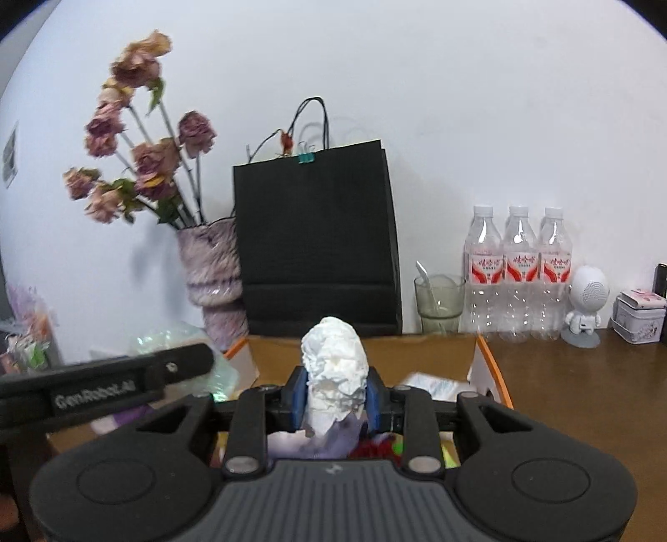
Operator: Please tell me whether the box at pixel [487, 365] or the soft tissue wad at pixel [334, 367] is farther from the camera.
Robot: the box
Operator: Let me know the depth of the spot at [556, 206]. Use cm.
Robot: 41.1 centimeters
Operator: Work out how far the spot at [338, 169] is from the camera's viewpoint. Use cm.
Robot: 40.5 centimeters
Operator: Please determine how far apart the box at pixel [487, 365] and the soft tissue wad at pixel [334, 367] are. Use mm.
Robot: 257 millimeters
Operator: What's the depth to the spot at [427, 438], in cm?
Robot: 6.6 centimeters
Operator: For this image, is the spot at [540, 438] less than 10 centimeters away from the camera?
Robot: yes
